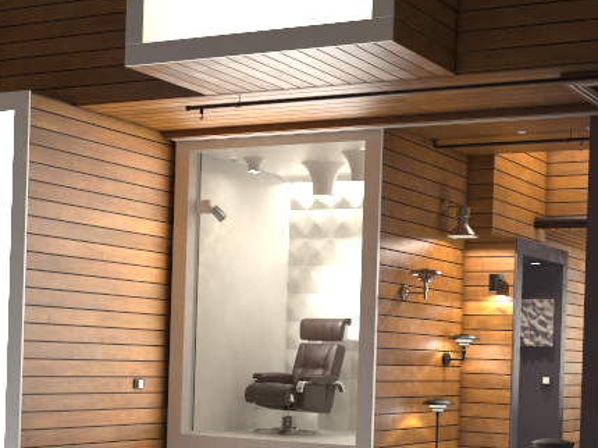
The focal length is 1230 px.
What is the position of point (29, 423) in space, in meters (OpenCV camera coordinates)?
(-2.02, 1.51, 9.37)

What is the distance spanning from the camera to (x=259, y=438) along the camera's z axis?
1025 cm

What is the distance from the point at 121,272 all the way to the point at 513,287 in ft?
11.4

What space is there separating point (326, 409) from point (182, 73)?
3805mm

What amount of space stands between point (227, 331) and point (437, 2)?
433 centimetres

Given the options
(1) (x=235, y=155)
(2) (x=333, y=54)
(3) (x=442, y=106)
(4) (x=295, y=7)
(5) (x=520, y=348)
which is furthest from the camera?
(5) (x=520, y=348)

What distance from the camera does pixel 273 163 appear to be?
11423mm

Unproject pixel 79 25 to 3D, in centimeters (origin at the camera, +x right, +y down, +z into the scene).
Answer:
(-169, -152, 1000)

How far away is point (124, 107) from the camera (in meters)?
9.92

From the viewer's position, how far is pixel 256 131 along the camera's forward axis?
1037 centimetres

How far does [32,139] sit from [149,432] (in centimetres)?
270

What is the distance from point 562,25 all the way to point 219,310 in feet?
14.9

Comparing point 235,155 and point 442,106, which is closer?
point 442,106

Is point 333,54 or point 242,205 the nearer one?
point 333,54

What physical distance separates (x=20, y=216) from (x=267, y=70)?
2.36 m

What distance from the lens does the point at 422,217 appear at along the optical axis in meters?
10.6

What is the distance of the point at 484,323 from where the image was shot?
11.1 metres

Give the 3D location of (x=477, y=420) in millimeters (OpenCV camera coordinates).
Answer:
(1628, 1790, 11067)

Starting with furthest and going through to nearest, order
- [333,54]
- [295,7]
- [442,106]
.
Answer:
1. [295,7]
2. [442,106]
3. [333,54]

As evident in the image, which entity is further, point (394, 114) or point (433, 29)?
point (394, 114)

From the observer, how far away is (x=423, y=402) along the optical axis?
10137mm

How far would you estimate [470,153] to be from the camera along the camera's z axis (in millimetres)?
11272

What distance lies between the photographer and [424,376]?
1055 cm
